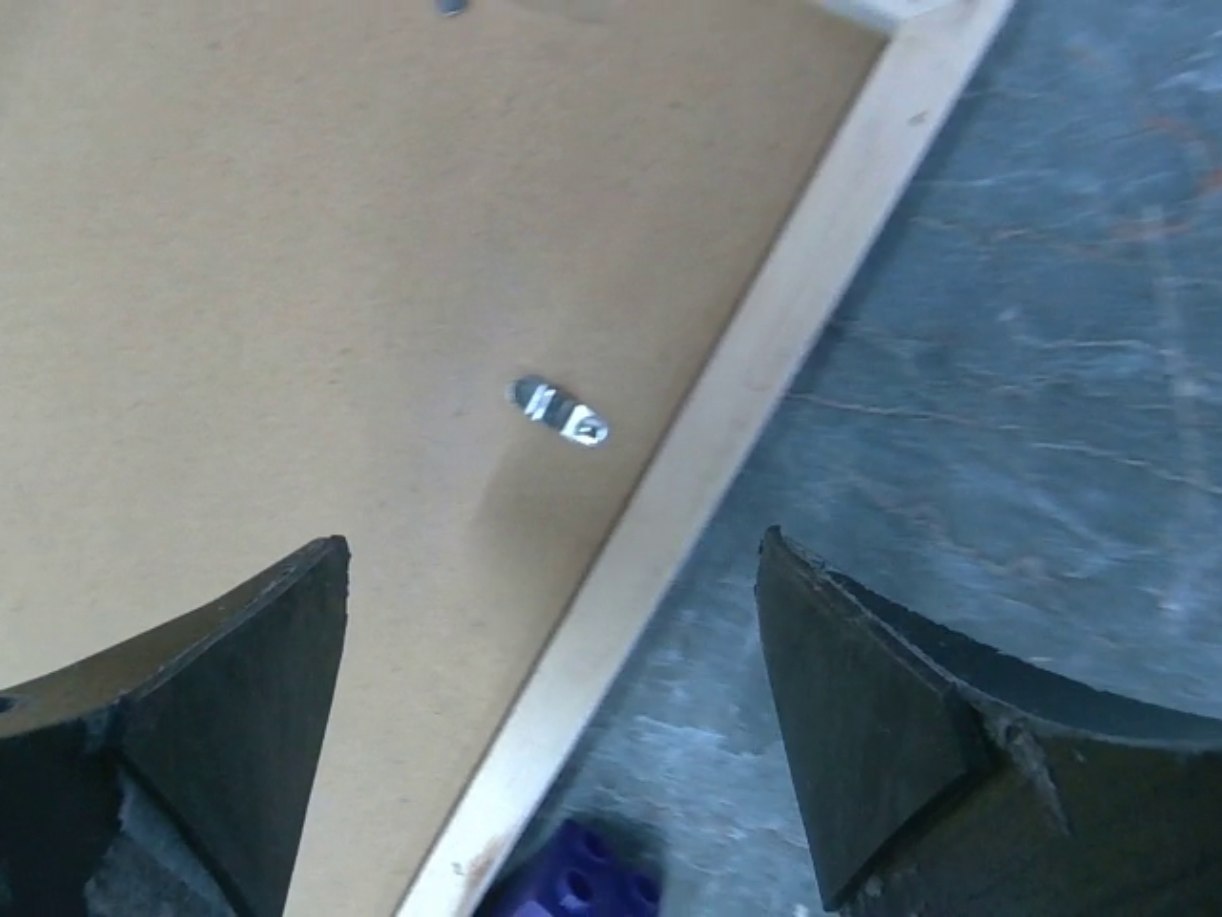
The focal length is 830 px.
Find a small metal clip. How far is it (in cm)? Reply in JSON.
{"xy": [548, 405], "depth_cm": 18.3}
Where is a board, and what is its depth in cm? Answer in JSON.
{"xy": [184, 243], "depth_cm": 19.8}
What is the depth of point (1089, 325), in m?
0.16
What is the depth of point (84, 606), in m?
0.22
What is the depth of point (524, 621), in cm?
19.2
